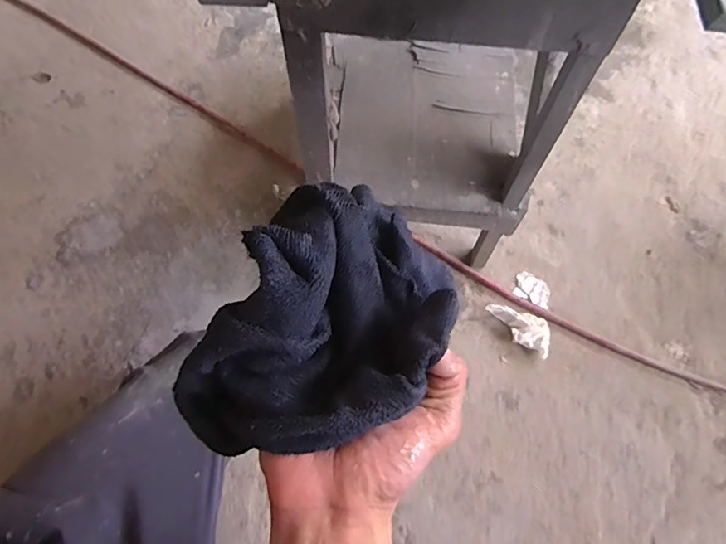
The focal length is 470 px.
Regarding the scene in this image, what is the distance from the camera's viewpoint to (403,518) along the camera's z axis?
77.7 cm

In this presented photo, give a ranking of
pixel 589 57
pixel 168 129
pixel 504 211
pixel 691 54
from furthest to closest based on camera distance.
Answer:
pixel 691 54 → pixel 168 129 → pixel 504 211 → pixel 589 57

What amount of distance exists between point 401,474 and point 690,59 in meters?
1.386

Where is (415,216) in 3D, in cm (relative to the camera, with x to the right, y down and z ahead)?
(8.5, -9.1, 76.9)

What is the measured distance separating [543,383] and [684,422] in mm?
252

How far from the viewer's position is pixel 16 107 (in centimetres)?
110.3

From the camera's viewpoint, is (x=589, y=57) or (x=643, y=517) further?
(x=643, y=517)

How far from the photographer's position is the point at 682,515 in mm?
798

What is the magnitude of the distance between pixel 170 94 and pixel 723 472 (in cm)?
135.7

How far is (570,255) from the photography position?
976mm

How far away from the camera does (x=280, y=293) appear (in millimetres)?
230

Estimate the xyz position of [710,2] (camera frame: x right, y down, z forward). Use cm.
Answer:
(20.3, -15.7, 27.8)

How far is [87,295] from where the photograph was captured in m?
0.916

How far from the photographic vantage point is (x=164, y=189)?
1.000 meters

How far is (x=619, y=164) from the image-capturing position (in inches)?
41.48

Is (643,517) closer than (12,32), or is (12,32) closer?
(643,517)

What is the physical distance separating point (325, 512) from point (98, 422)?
17.39 inches

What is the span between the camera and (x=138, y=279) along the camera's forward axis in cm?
92.5

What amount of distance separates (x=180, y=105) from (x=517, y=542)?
1122 millimetres

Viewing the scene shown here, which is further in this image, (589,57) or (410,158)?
(410,158)

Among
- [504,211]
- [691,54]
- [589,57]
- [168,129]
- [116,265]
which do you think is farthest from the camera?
[691,54]

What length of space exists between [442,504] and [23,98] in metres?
1.288

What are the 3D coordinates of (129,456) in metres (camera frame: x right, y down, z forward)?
(-0.264, 0.209, 0.527)
